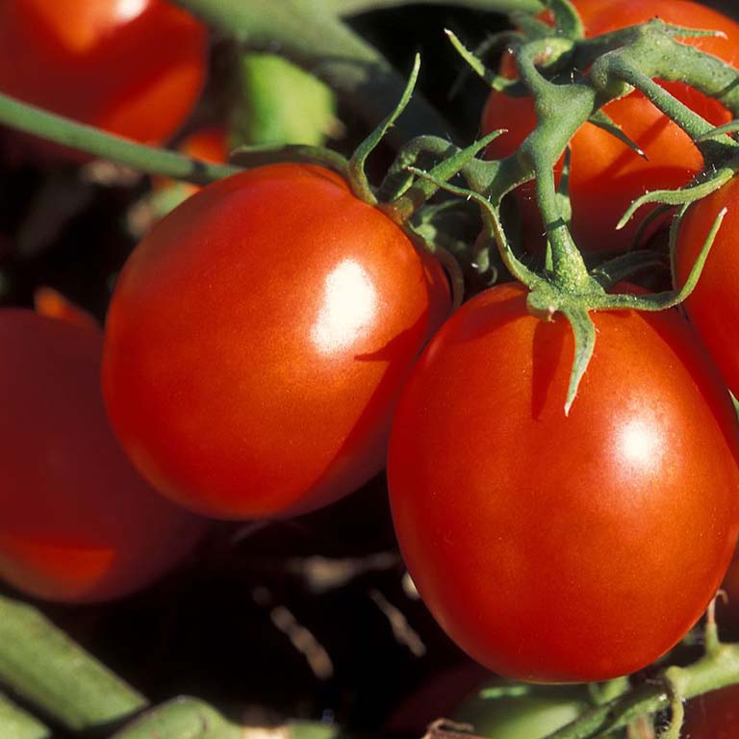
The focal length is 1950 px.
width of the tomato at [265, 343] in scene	5.0 centimetres
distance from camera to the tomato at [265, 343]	31.6 centimetres
